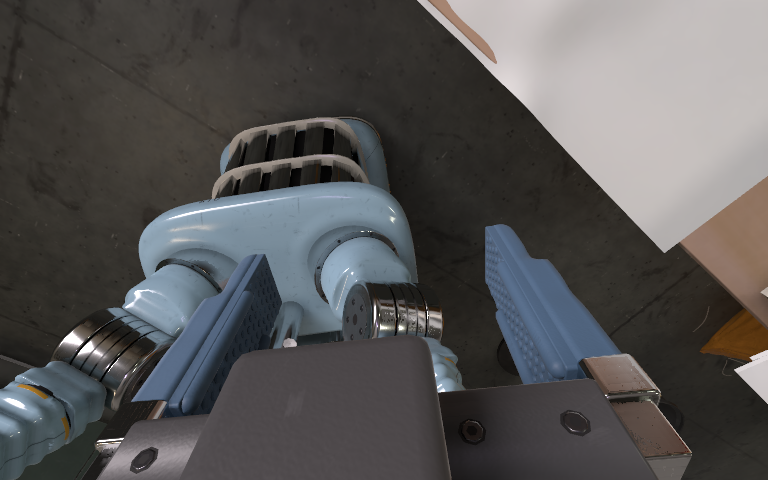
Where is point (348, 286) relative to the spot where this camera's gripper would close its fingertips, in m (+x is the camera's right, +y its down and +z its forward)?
(-0.051, 0.058, 0.374)

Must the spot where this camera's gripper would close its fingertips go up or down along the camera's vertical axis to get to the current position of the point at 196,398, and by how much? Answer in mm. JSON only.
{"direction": "down", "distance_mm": 29}

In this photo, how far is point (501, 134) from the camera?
107.3cm

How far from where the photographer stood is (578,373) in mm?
83

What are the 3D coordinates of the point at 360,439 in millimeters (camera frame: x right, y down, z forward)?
(-3, 23, 41)

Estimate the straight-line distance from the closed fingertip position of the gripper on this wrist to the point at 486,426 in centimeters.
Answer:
10.0

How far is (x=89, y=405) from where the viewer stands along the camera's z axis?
1.421 ft

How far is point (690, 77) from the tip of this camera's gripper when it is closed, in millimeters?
350

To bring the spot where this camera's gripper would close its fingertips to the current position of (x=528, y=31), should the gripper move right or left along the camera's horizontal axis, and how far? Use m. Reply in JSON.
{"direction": "right", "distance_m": 0.120}

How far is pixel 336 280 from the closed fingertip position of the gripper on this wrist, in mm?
387

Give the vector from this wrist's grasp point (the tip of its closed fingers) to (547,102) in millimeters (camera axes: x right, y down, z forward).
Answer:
(148, -134, 154)

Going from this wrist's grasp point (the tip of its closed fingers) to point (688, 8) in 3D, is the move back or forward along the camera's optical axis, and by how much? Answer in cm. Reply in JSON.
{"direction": "forward", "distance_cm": 12.8}

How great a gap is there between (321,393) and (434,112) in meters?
1.075

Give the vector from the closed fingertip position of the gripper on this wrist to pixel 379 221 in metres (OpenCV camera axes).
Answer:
(-0.005, -0.044, 0.459)

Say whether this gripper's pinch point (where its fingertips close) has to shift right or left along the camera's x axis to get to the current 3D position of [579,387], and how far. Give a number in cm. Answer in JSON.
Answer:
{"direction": "right", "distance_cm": 4.0}

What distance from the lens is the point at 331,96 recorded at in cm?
100.2

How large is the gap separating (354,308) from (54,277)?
4.476 feet

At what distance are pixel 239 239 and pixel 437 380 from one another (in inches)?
16.87

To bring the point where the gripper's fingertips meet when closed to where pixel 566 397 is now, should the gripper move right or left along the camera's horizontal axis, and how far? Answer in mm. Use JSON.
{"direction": "right", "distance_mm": 37}

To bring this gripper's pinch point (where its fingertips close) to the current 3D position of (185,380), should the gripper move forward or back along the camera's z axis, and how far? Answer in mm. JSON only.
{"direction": "back", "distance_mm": 62}
